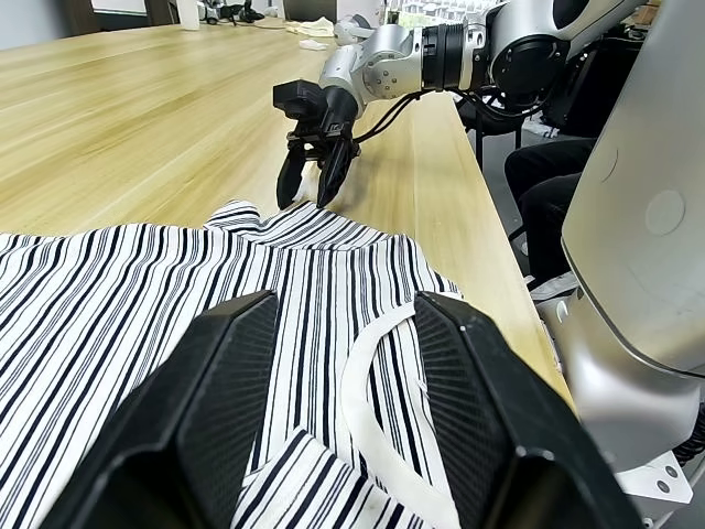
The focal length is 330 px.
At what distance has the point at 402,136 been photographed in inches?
23.41

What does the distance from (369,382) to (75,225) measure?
11.55 inches

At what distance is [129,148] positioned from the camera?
1.412ft

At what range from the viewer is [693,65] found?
0.150m

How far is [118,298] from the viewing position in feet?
0.769

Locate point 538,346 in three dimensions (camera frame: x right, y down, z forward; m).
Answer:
(0.135, 0.046, 0.245)

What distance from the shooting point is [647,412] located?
0.704ft

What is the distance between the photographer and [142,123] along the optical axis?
49.6 cm

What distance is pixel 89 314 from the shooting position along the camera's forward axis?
221mm

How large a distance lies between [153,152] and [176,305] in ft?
0.976

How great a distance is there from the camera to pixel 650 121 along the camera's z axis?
0.171 meters

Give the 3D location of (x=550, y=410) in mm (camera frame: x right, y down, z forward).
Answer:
(32, 21, 55)

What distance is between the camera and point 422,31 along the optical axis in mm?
346

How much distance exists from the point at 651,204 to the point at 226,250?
0.285 meters

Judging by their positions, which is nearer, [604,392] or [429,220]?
[604,392]

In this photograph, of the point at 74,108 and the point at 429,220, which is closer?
the point at 429,220

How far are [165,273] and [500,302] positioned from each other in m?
0.269

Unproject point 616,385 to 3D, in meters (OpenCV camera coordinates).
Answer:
(0.170, 0.066, 0.216)

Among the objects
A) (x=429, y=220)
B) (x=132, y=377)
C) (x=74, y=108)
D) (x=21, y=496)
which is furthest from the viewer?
(x=74, y=108)

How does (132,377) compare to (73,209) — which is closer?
(132,377)

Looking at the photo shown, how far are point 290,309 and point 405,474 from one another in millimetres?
132

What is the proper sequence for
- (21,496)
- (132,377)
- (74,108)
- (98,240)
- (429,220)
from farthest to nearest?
1. (74,108)
2. (429,220)
3. (98,240)
4. (132,377)
5. (21,496)

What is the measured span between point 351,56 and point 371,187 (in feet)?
0.466
